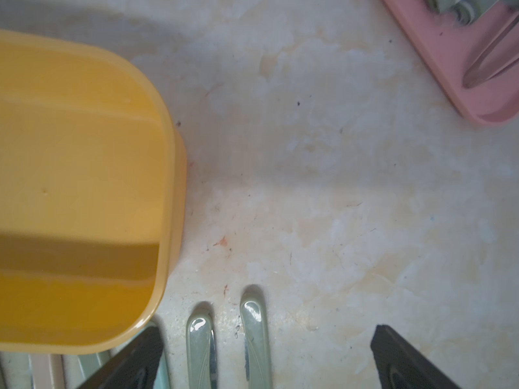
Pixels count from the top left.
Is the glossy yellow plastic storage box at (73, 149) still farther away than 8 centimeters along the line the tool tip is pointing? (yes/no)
Yes
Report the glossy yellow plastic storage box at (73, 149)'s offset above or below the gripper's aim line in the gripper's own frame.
4.6 centimeters up
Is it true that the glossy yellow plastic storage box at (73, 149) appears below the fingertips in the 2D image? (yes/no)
No
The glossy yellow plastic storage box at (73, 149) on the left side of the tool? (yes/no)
Yes
